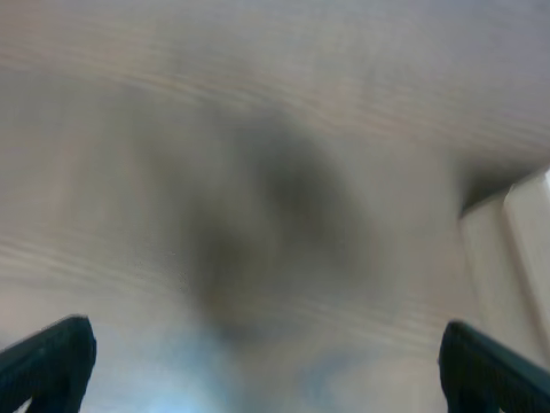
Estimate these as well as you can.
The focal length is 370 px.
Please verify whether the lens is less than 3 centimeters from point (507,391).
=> no
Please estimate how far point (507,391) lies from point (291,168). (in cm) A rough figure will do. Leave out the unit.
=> 28
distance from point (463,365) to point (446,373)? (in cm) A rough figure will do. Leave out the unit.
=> 1
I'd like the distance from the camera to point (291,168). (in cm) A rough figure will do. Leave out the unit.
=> 34
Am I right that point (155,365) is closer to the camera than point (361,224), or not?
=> yes
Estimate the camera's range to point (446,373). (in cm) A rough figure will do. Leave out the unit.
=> 9
